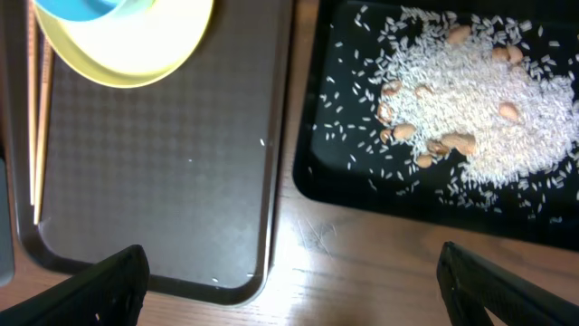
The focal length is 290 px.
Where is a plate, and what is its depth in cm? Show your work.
Position in the image: (128, 50)
Opposite edges: (55, 49), (200, 40)
Size in pixels = √((200 − 55)² + (49 − 40)²) = 145 px
Real size ≈ 14.6 cm
Depth = focal length × real size / size in pixels = 290 × 14.6 / 145 = 29.2 cm
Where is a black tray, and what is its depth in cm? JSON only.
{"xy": [335, 185], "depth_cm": 28.8}
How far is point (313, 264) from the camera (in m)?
0.311
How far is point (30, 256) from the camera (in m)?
0.348
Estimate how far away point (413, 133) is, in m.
0.269
